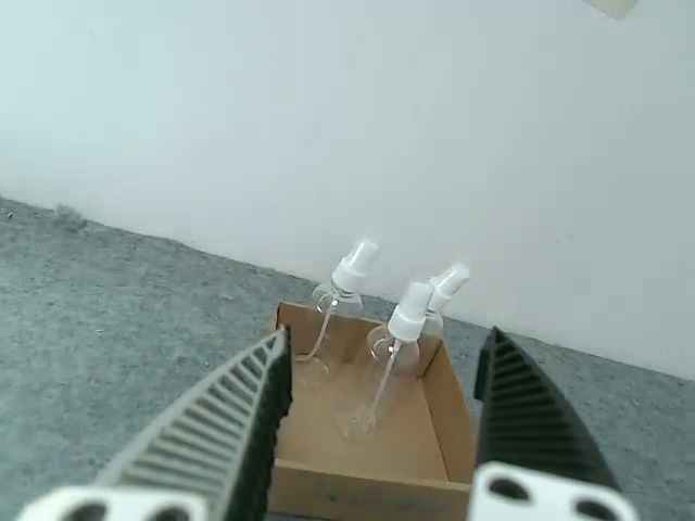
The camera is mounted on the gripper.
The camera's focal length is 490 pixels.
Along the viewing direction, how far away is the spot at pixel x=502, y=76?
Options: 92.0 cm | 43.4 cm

43.4 cm

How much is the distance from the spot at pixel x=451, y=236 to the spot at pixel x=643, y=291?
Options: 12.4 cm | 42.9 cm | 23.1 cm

23.1 cm

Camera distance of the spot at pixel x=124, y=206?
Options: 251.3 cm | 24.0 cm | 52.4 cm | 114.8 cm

52.4 cm

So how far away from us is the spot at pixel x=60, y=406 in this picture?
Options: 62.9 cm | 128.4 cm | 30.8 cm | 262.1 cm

30.8 cm

